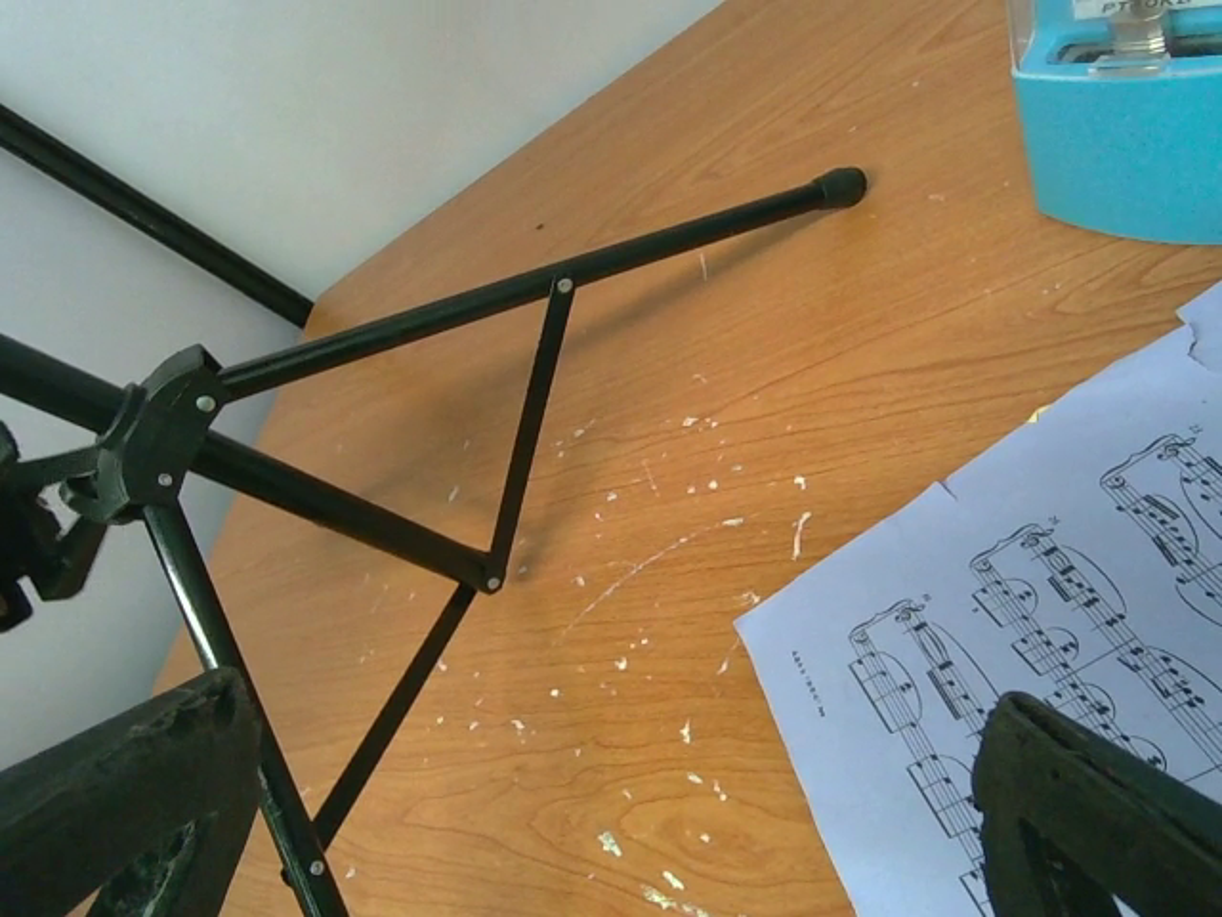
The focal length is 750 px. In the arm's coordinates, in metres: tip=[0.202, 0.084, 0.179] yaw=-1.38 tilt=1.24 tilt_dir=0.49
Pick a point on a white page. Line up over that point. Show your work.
White page: pixel (1032, 648)
Spot straight below the gripper: (1036, 870)
Gap right in the picture ≈ 0.018 m
Gap up in the picture ≈ 0.057 m
Picture right, in the arm's axes = (cos(yaw), sin(yaw)) = (cos(-1.38), sin(-1.38)) = (0.190, -0.982)
Picture up, in the arm's axes = (-sin(yaw), cos(yaw)) = (0.982, 0.190)
Move = gap right × picture right + gap up × picture up = 0.018 × (0.190, -0.982) + 0.057 × (0.982, 0.190) = (0.059, -0.007) m
Target = tip + move = (0.202, 0.084) + (0.059, -0.007) = (0.261, 0.077) m
Length of the move = √(0.059² + (-0.007)²) = 0.059 m
Lined up before the move (within 0.02 m)? 0.059 ≥ 0.02, so no
